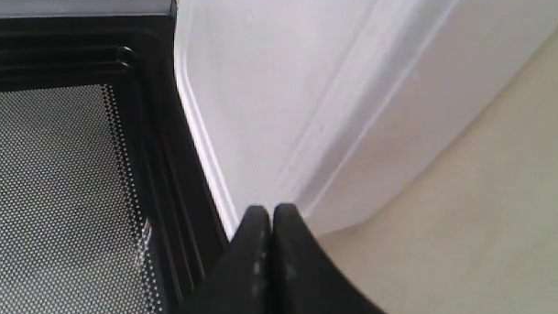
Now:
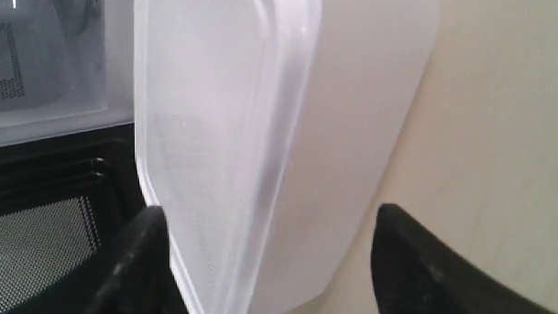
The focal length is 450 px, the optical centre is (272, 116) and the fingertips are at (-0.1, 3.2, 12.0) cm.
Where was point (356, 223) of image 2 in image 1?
[426, 162]
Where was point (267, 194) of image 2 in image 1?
[368, 107]
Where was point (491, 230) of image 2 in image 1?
out of view
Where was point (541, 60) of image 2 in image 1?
out of view
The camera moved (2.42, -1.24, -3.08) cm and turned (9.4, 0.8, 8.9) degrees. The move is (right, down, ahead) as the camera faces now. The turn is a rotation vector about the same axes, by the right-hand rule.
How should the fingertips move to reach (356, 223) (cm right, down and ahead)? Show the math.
Match in image 1: (426, 162)
Lens distortion: small
With the camera's turn undone = (426, 162) rotated by (-9.4, -0.8, -8.9) degrees = (434, 213)
Shift in x = 434 - 356 = 78 px
Pixels from centre = 434 - 272 = 162 px
Depth = (focal length × move right - pixels from centre × move ahead) / shift = (450 × 2.42 - 162 × (-3.08)) / 78 = (1089 - (-498.96)) / 78 = 1587.96 / 78 = 20.4 cm
Right of the camera = (x - centre x) × depth / focal length = (356 - 272) × 20.4 / 450 = 3.8 cm
Down from the camera = (y - centre y) × depth / focal length = (223 - 116) × 20.4 / 450 = 4.9 cm
From the fingertips = (right, down, depth) - fingertips = (3.8, 4.9, 20.4) - (-0.1, 3.2, 12.0) = (3.9, 1.7, 8.4) cm
If I closed now, would that point be between the fingertips? no
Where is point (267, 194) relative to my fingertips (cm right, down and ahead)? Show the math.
Match in image 1: (368, 107)
Lens distortion: small
With the camera's turn undone = (368, 107) rotated by (-9.4, -0.8, -8.9) degrees = (365, 166)
Shift in x = 365 - 267 = 98 px
Pixels from centre = 365 - 272 = 93 px
Depth = (focal length × move right - pixels from centre × move ahead) / shift = (450 × 2.42 - 93 × (-3.08)) / 98 = (1089 - (-286.44)) / 98 = 1375.44 / 98 = 14.0 cm
Right of the camera = (x - centre x) × depth / focal length = (267 - 272) × 14.0 / 450 = -0.2 cm
Down from the camera = (y - centre y) × depth / focal length = (194 - 116) × 14.0 / 450 = 2.4 cm
From the fingertips = (right, down, depth) - fingertips = (-0.2, 2.4, 14.0) - (-0.1, 3.2, 12.0) = (-0.1, -0.8, 2.0) cm
If I closed now, would that point be between the fingertips? no
